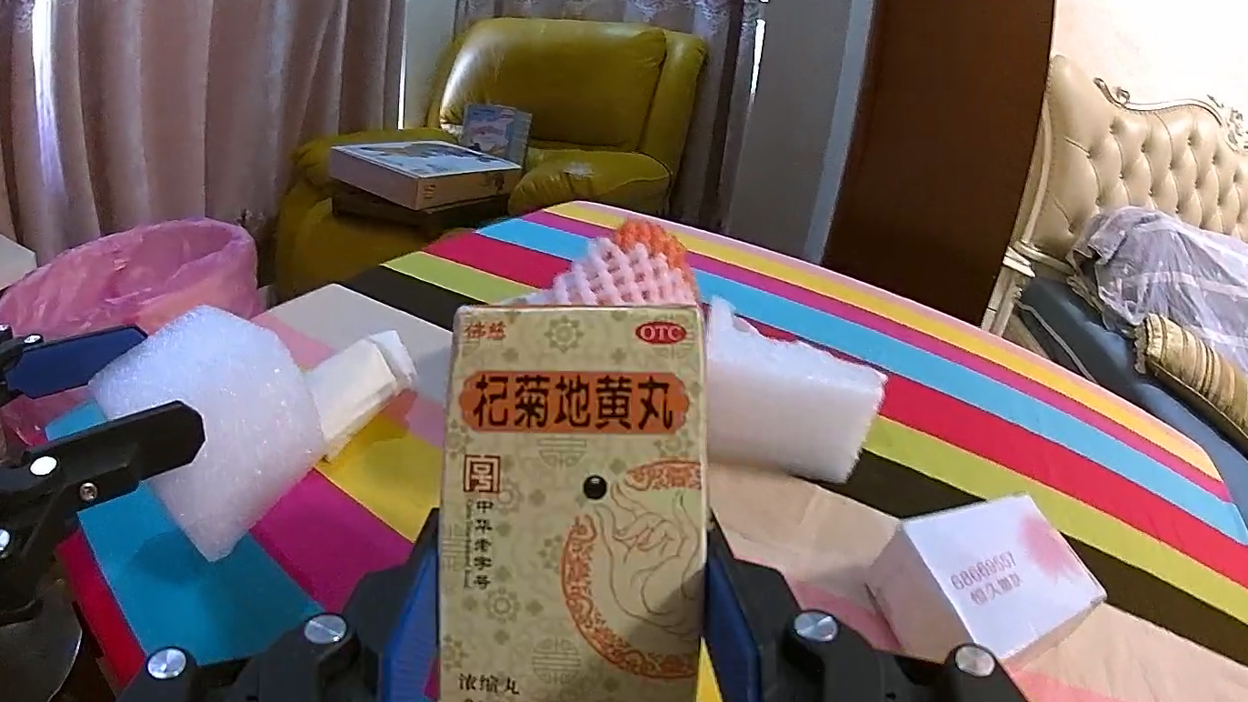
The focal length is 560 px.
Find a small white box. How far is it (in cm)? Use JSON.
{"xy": [993, 577], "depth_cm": 15.0}
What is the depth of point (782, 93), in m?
1.34
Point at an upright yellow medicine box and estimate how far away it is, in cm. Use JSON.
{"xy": [574, 541], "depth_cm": 10.0}
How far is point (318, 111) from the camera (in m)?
1.39
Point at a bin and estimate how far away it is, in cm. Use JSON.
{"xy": [129, 277], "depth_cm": 40.3}
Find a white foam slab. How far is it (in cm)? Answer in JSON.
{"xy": [783, 396], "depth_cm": 22.7}
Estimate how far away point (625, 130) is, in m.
1.47
